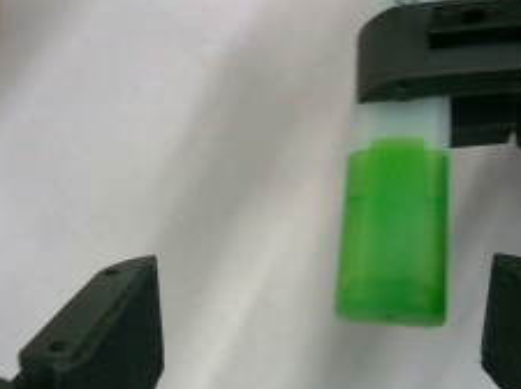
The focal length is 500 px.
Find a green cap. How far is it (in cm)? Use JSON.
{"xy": [392, 230], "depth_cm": 11.4}
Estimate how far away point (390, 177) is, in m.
0.117
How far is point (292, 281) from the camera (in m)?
0.193
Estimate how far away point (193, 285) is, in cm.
18.7
